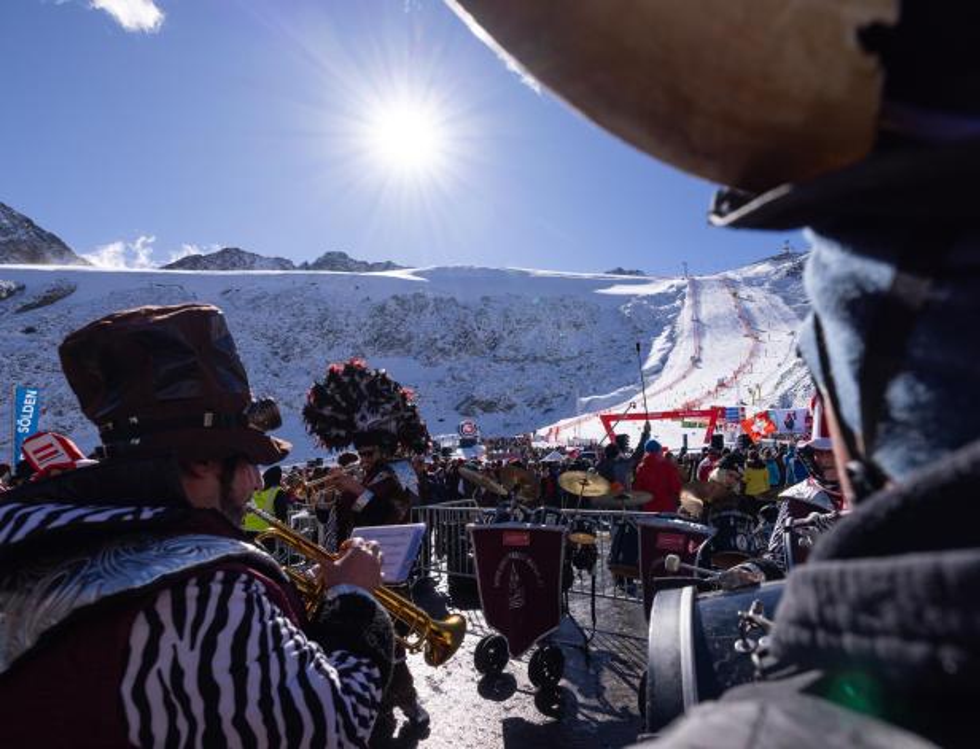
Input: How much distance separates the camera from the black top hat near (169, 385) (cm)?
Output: about 107.2 cm
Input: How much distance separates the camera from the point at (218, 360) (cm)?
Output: about 112.6 cm
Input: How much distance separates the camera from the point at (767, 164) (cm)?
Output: about 60.4 cm
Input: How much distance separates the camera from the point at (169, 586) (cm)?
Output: about 93.3 cm
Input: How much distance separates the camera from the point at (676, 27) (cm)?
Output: about 57.9 cm
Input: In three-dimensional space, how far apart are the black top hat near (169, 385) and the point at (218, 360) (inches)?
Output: about 3.0 in
